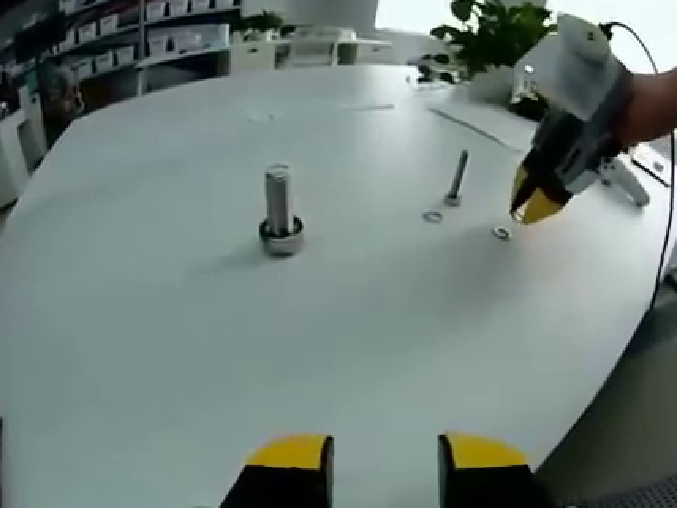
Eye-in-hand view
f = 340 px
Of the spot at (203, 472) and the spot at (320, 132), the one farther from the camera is the spot at (320, 132).
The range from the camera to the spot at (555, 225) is 33.4 centimeters.
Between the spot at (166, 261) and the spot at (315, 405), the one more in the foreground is the spot at (315, 405).
